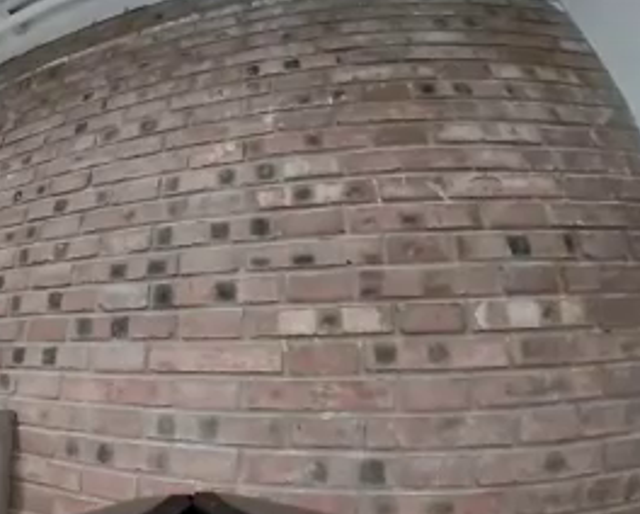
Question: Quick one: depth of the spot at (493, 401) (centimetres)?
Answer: Estimated at 54.9 centimetres.

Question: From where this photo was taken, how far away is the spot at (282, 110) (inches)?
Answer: I'd say 30.1 inches.

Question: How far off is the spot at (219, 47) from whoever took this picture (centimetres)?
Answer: Its depth is about 86.3 centimetres.

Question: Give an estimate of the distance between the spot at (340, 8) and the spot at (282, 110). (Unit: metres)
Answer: 0.384 metres or so.

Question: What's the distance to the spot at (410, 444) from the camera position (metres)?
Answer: 0.521 metres, roughly.

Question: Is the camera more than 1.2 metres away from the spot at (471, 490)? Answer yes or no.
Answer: no

